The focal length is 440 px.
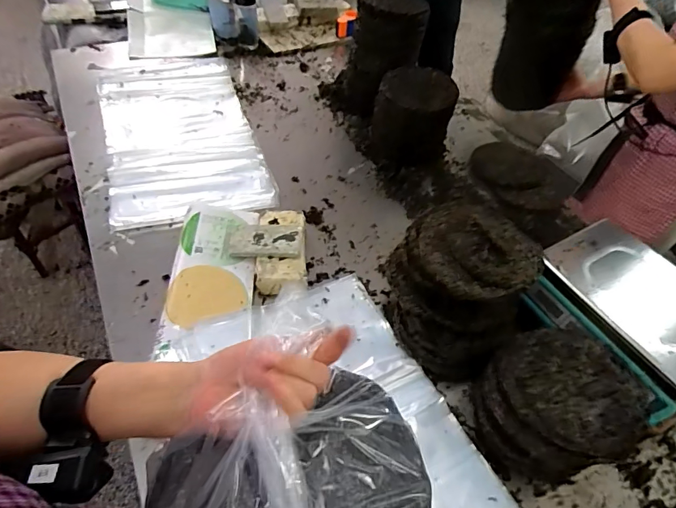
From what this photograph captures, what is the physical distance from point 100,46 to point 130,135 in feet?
1.744

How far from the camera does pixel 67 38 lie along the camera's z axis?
5.347 ft

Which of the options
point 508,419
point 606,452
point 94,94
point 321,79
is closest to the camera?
point 606,452

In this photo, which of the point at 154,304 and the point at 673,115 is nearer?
the point at 154,304

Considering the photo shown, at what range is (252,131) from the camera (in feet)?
4.222

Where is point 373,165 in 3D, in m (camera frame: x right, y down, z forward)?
(0.102, -0.256, 1.265)

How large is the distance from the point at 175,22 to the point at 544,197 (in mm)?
1461

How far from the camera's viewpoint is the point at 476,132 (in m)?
1.409

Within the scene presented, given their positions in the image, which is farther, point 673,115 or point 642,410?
point 673,115

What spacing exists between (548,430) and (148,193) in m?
0.991

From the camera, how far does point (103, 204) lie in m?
1.065

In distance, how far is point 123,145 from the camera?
1211mm

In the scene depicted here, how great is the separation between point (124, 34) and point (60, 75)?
0.306 meters

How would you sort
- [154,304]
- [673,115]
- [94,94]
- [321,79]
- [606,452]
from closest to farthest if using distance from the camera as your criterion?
[606,452]
[154,304]
[673,115]
[94,94]
[321,79]

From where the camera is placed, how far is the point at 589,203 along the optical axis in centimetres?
118.1

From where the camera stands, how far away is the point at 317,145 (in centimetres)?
131.3

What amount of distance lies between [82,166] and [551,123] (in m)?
2.282

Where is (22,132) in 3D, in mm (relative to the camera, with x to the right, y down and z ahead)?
(-1032, -398, 1434)

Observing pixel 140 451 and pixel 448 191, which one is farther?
pixel 448 191

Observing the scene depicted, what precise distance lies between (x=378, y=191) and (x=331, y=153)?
0.201 m

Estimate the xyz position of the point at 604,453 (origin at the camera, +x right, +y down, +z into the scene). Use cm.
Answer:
(36.3, 27.1, 59.6)

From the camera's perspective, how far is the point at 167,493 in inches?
12.72

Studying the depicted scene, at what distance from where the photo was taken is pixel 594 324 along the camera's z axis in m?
0.787
